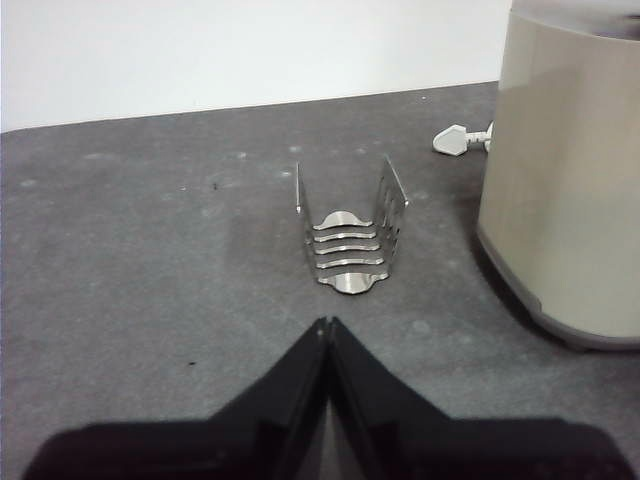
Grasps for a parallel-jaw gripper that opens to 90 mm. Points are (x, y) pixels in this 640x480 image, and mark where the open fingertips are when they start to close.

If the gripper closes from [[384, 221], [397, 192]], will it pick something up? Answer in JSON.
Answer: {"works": false, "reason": "slips"}

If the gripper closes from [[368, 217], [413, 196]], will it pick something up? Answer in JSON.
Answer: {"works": true}

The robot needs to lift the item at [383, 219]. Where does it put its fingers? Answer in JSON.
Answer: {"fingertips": [[374, 209], [408, 205]]}

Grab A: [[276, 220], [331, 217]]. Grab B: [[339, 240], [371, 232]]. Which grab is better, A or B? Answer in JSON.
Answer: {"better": "A", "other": "misses"}

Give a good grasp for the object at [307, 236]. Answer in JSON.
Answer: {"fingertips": [[286, 227], [321, 224]]}

